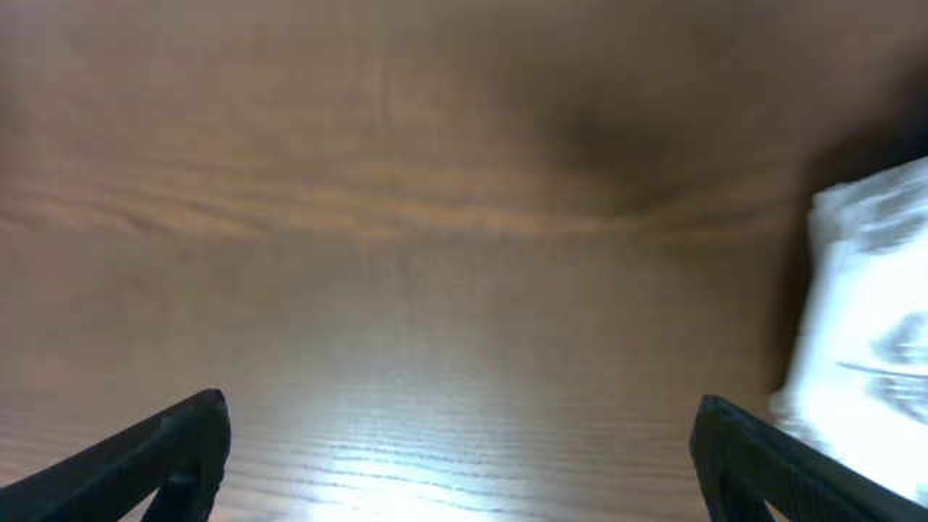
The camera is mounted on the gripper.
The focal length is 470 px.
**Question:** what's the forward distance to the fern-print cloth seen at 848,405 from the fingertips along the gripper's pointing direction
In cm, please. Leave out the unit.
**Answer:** 10.9

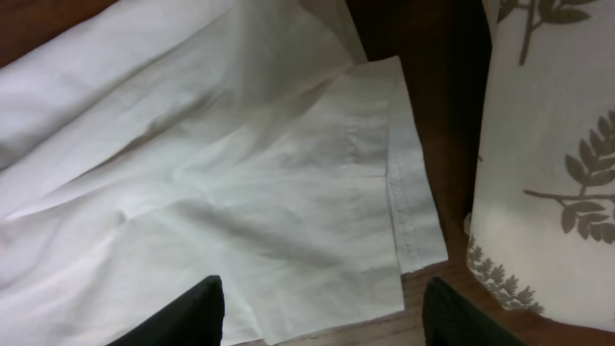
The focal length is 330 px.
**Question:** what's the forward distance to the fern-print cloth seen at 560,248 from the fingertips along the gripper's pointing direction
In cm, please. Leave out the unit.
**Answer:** 3.1

